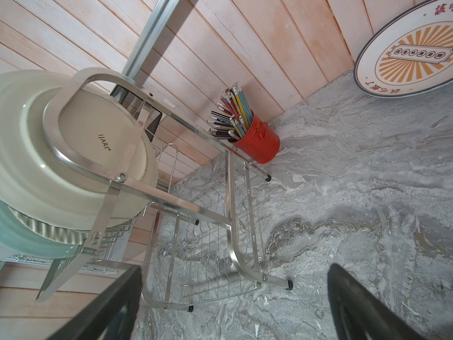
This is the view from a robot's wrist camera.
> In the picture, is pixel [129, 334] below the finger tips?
Yes.
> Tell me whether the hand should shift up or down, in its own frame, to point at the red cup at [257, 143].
Down.
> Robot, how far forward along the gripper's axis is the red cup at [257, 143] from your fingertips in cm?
38.7 cm.
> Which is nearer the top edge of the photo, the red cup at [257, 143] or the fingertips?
The red cup at [257, 143].
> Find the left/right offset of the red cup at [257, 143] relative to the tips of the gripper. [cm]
6.3 cm right.
